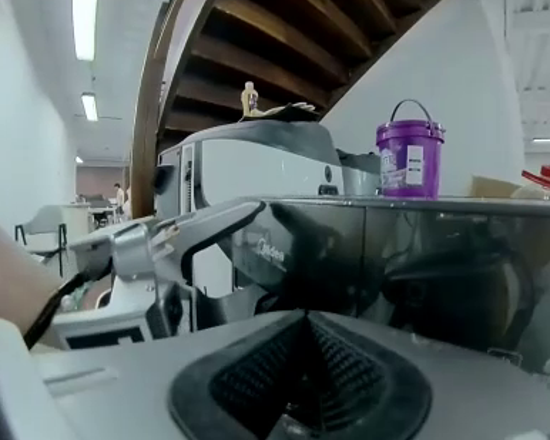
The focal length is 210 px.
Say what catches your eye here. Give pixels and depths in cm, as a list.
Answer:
- purple bucket (409, 158): 38.9 cm

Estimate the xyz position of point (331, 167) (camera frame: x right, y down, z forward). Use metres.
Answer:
(0.183, -0.174, 0.675)

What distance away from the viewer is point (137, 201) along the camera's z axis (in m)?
1.339

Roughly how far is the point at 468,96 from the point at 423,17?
27.68 inches

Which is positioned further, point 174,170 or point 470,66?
point 470,66

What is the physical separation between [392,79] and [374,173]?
82.9cm

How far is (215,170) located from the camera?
1.842 feet

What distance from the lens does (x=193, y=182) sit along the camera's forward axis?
24.02 inches

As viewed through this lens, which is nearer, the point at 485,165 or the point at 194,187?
the point at 194,187

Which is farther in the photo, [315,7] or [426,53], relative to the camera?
[426,53]

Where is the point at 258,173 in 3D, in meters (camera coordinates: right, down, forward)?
(-0.041, -0.115, 0.522)

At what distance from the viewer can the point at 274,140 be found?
521 millimetres

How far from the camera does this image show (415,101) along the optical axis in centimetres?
115.8

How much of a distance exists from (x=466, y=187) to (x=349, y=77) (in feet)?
4.067

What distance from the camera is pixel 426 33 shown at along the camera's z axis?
0.971 meters

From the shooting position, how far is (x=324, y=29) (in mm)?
1056

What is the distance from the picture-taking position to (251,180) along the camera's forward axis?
52.6 cm

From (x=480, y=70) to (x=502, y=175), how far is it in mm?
721
